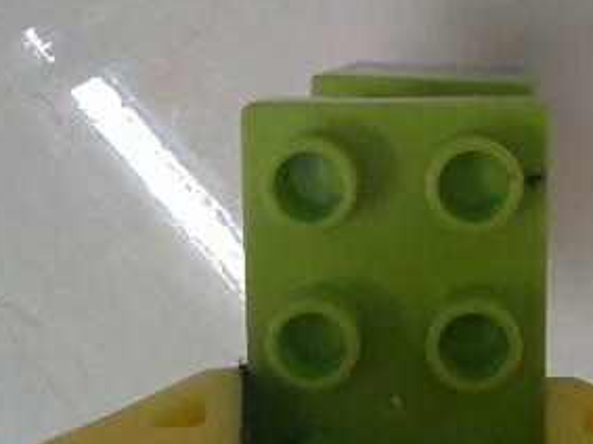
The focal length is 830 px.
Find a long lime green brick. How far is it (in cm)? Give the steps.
Location: (397, 210)
Opposite edges: (248, 360), (543, 360)
Size in pixels = 543 - 248 = 295 px
Real size ~ 3.0 cm
Distance from the camera = focal length * real size / size in pixels = 830 * 3.0 / 295 = 8.4 cm
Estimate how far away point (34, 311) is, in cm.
21.2
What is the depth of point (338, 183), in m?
0.082
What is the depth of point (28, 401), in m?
0.215
